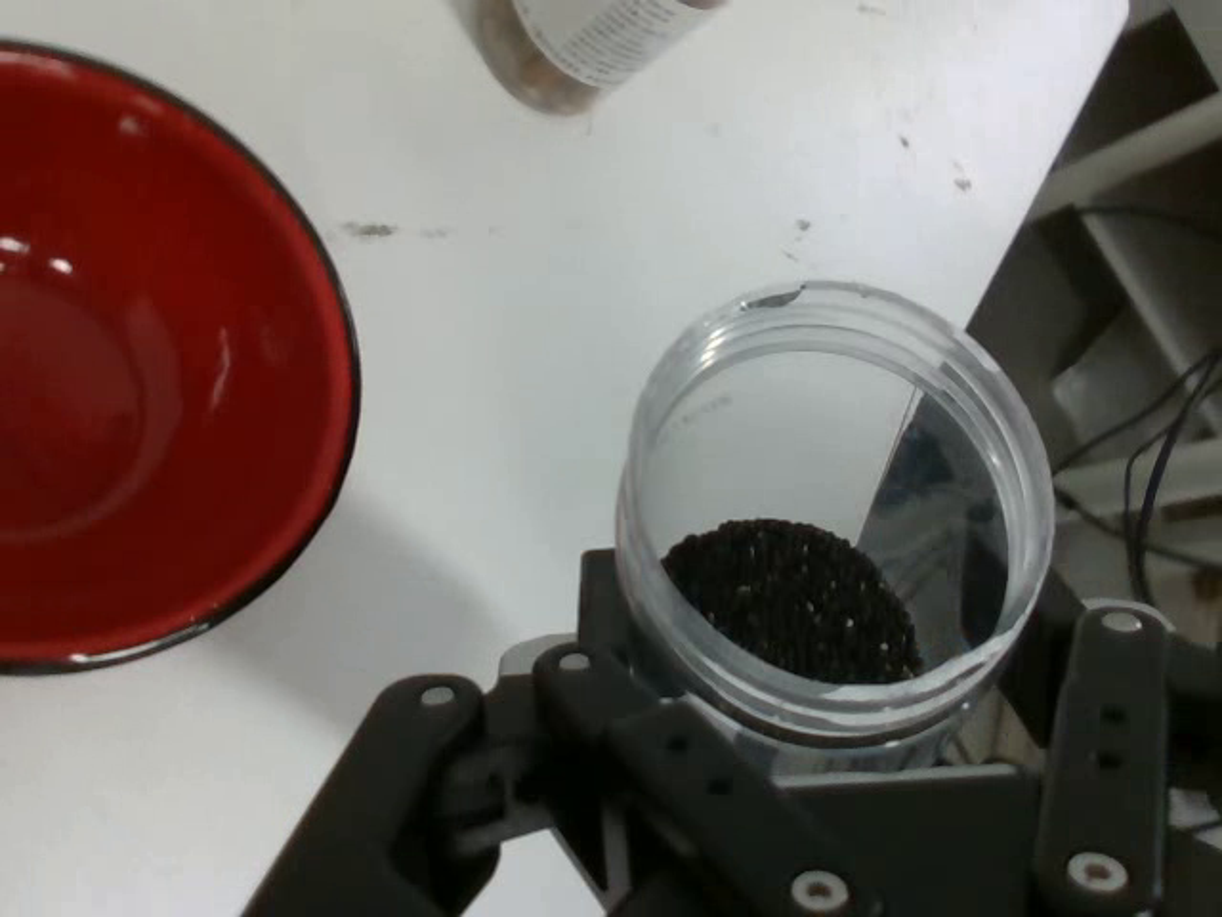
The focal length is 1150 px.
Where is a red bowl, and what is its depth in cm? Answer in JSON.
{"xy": [132, 363], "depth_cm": 33.3}
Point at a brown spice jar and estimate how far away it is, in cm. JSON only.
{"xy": [573, 48], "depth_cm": 41.4}
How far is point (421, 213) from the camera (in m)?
0.41
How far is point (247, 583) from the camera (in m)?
0.29
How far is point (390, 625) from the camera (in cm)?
37.5
